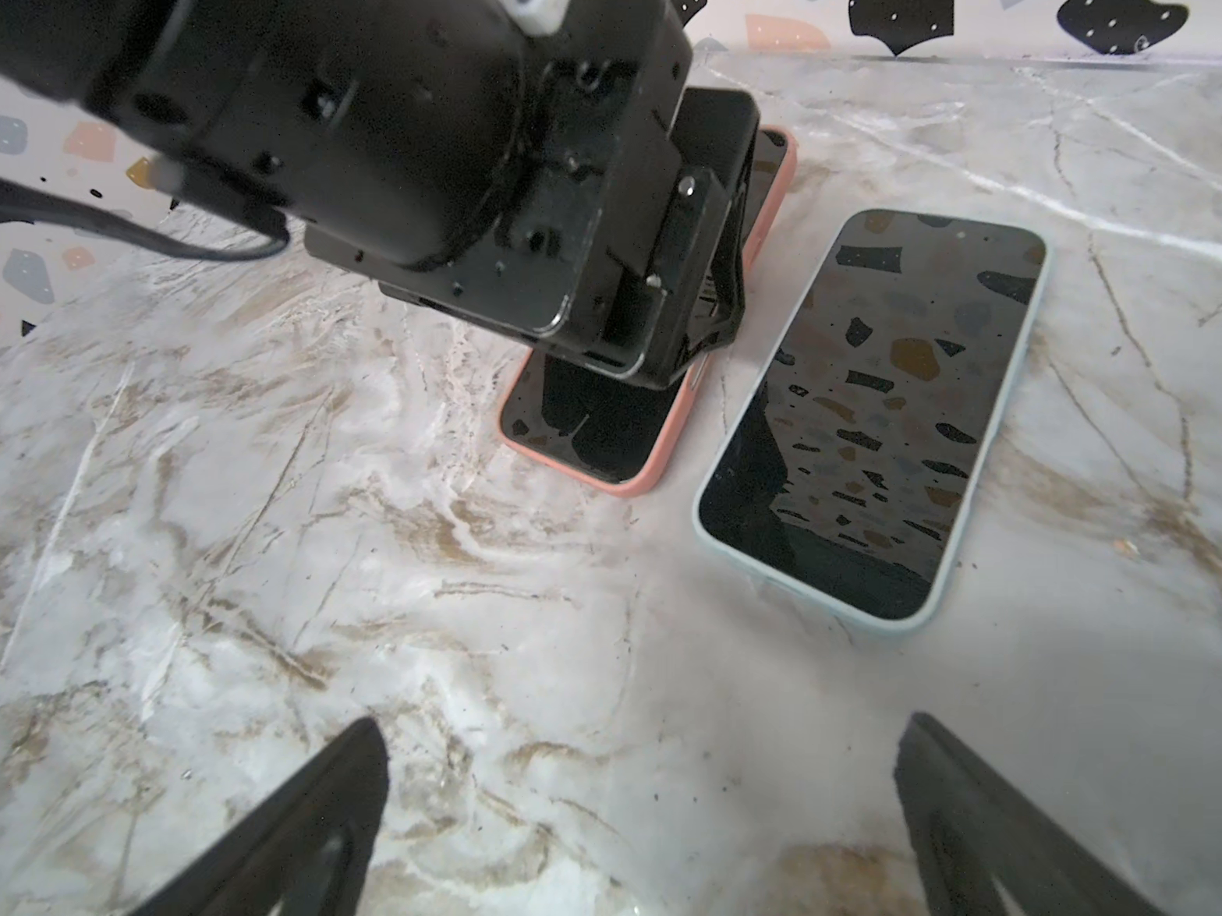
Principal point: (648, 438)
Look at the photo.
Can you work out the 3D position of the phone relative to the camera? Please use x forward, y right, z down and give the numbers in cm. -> (19.6, -1.6, -0.6)
